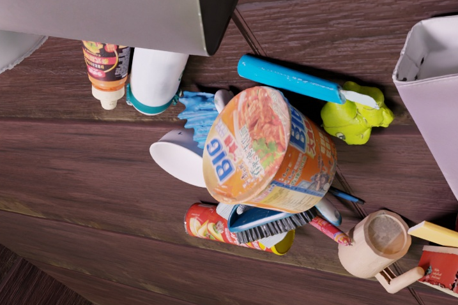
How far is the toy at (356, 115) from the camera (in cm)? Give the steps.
Edge pixels: (377, 87), (333, 136)
Real size across the view ≈ 7.8 cm
Apparent size = √((377 − 333)² + (136 − 87)²) = 66 px
Focal length ≈ 590 px
Depth = focal length × real size / apparent size = 590 × 7.8 / 66 = 69.7 cm
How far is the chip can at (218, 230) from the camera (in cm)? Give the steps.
Edge pixels: (185, 215), (294, 239)
Real size across the view ≈ 21.1 cm
Apparent size = √((294 − 185)² + (239 − 215)²) = 112 px
Depth = focal length × real size / apparent size = 590 × 21.1 / 112 = 111.2 cm
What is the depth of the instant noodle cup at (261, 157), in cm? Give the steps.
Edge pixels: (203, 150), (336, 150)
Real size across the view ≈ 16.7 cm
Apparent size = 336 − 203 = 133 px
Depth = focal length × real size / apparent size = 590 × 16.7 / 133 = 74.1 cm
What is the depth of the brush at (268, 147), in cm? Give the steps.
Edge pixels: (185, 92), (338, 223)
Real size across the view ≈ 29.7 cm
Apparent size = √((338 − 185)² + (223 − 92)²) = 201 px
Depth = focal length × real size / apparent size = 590 × 29.7 / 201 = 87.2 cm
